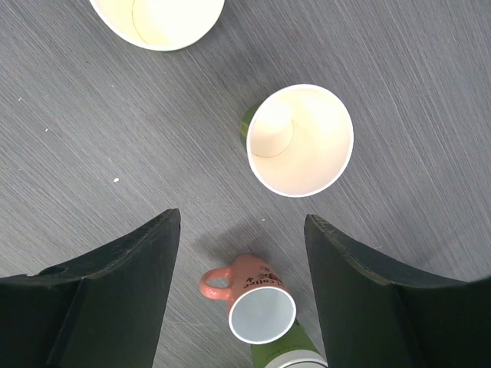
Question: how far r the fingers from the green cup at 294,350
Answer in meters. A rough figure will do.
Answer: My estimate: 0.23 meters.

